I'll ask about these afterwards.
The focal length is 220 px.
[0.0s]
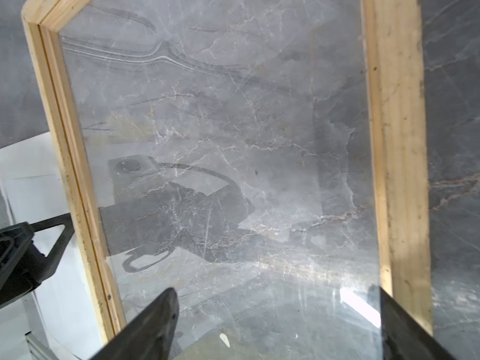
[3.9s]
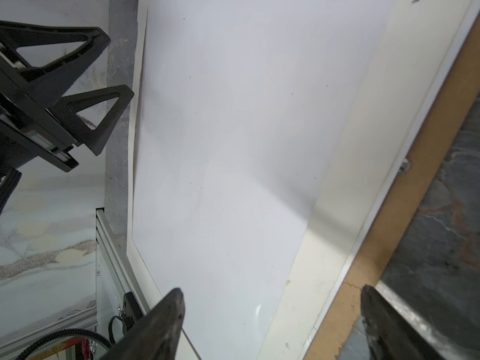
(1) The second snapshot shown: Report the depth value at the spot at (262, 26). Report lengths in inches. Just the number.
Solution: 5.2
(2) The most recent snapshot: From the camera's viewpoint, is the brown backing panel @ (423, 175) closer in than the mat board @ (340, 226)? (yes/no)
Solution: yes
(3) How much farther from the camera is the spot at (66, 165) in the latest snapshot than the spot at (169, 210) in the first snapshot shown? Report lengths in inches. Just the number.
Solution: 1.2
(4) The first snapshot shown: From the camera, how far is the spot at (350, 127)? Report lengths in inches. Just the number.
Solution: 4.1
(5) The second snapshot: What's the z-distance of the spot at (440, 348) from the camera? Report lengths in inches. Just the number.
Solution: 3.2
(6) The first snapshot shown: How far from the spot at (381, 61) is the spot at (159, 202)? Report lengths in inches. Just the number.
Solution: 7.7
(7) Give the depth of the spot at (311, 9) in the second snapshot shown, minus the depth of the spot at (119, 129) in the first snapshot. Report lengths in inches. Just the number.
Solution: -4.8
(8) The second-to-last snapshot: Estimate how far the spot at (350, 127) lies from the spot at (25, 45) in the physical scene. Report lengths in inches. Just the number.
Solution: 16.0
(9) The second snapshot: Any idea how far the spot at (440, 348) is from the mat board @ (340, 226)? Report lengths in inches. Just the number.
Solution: 2.4
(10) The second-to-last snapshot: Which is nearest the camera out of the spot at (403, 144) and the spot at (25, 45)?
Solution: spot at (403, 144)
